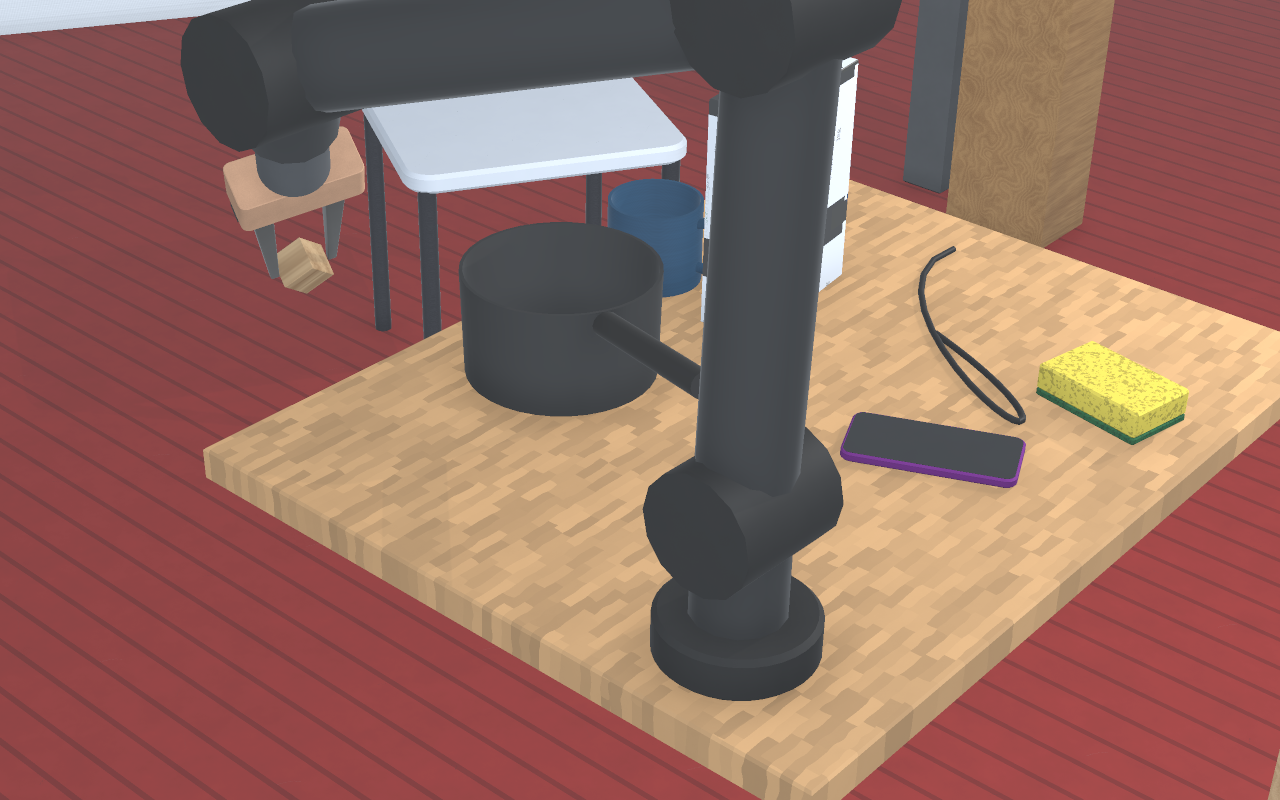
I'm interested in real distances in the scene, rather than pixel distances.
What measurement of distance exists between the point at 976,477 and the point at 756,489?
0.346m

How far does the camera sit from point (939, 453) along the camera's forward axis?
159.2 centimetres

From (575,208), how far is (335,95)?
2.630 m

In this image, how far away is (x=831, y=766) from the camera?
1285mm

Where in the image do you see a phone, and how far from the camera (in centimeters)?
(933, 449), 159.7 centimeters

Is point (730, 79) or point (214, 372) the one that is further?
point (214, 372)

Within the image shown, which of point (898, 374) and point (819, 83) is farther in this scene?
point (898, 374)

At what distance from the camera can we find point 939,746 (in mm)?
2560

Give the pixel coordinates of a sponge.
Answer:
(1112,392)

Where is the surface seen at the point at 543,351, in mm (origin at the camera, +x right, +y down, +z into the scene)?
(-77, -39, 1613)

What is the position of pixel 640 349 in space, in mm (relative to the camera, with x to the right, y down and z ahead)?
(0, -38, 1531)

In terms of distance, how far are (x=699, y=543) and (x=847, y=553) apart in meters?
0.226

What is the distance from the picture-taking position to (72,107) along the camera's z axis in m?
4.271

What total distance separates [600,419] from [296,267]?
0.275 m

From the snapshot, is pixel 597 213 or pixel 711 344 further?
pixel 597 213

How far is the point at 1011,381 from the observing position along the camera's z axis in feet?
5.602

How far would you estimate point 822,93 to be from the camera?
1.141 metres

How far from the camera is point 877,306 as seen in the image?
181.8 cm

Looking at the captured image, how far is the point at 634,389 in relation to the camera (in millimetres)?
1664
